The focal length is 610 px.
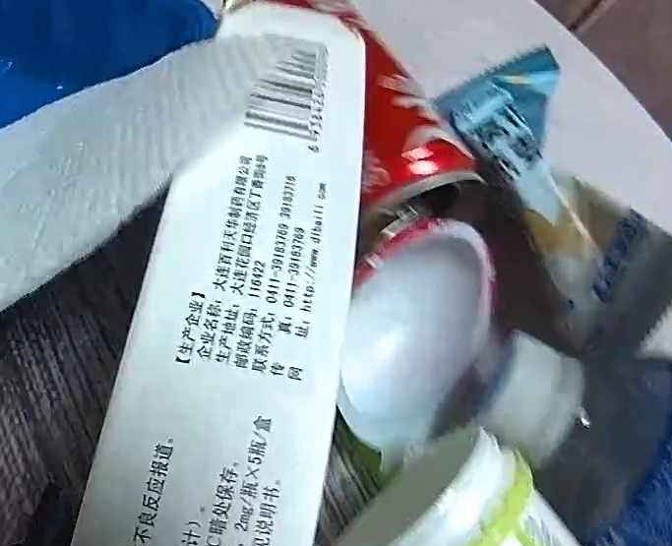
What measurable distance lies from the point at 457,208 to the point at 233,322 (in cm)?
9.7

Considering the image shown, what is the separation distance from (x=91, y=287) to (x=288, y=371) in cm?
9.9

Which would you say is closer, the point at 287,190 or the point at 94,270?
the point at 287,190

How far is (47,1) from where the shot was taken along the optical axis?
0.180m

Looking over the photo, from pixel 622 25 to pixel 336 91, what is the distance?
0.488 m

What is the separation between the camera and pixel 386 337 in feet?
0.558

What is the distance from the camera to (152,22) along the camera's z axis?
0.561ft

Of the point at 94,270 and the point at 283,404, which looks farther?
the point at 94,270

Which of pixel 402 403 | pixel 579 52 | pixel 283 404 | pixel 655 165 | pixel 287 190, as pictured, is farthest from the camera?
pixel 579 52

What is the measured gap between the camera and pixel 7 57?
202 millimetres

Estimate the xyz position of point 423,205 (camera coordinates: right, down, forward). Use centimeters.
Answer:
(2.5, -1.9, 16.6)

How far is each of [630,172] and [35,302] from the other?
27.0 cm

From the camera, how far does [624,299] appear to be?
0.588ft

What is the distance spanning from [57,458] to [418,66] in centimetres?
21.8

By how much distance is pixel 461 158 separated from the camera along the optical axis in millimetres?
162

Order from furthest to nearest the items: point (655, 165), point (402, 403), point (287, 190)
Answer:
point (655, 165)
point (402, 403)
point (287, 190)

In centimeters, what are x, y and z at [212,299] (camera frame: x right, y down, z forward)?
(-2.0, 0.4, 9.8)

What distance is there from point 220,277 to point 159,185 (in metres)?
0.024

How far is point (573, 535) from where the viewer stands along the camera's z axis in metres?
0.129

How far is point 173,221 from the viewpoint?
106mm

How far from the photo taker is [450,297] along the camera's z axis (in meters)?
0.178

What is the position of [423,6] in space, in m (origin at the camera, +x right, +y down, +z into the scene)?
(0.053, -0.137, 0.294)

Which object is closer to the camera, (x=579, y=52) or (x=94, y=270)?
(x=94, y=270)
